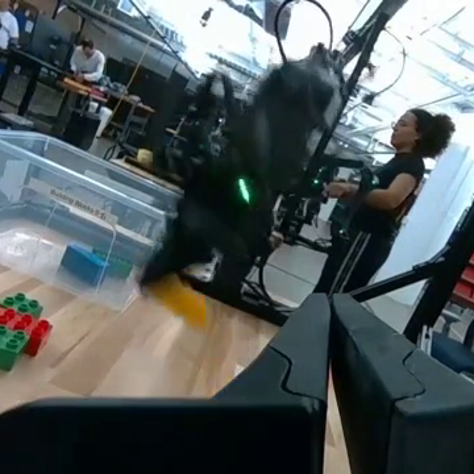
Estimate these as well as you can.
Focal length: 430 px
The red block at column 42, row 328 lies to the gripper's left.
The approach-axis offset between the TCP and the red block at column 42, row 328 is 0.265 m.
